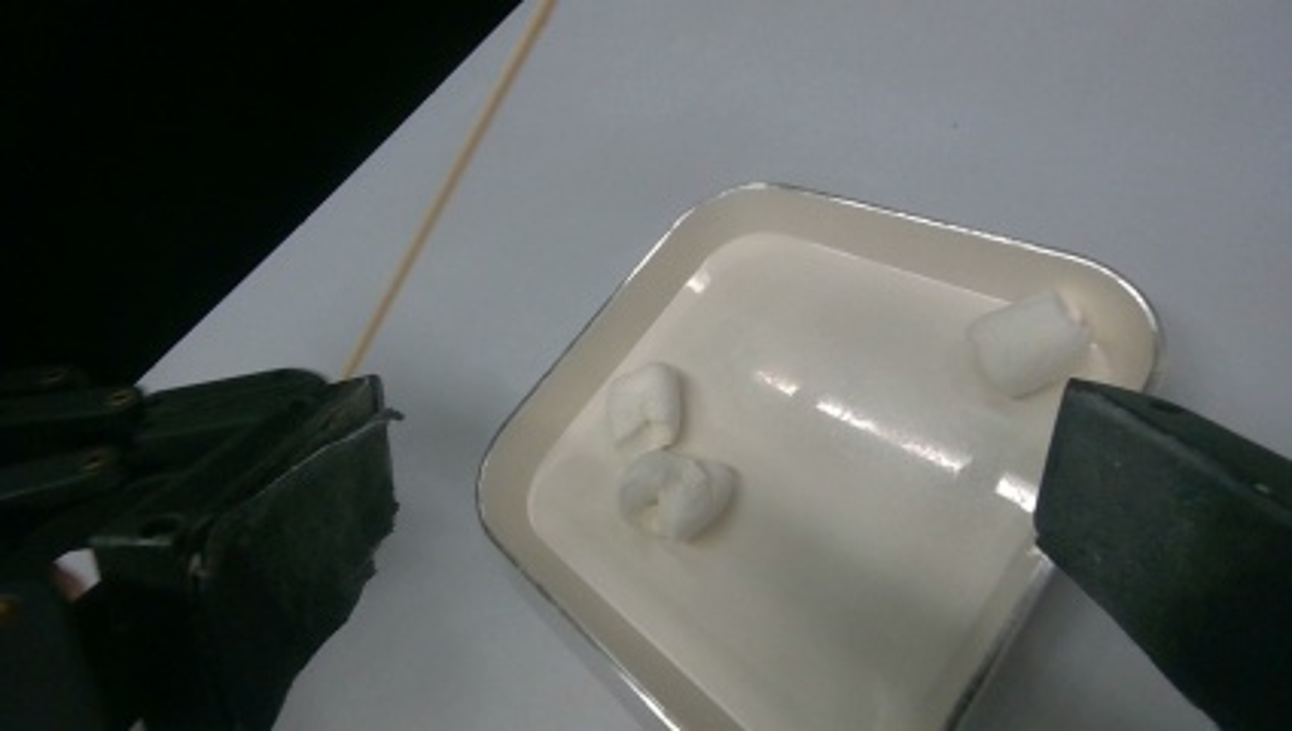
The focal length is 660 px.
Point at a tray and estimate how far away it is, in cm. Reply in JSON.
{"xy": [827, 616], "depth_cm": 16.2}
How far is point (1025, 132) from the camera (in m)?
0.217
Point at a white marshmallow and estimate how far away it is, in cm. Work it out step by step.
Pixel: (1028, 339)
Edges: (1013, 302), (1050, 383)
Span in the image = √((1050 - 1013)² + (383 - 302)²) = 89 px
Physical span ≈ 2.2 cm
Depth = focal length · physical span / span in the image = 660 · 2.2 / 89 = 16.3 cm
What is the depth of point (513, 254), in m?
0.305
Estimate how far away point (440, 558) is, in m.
0.227
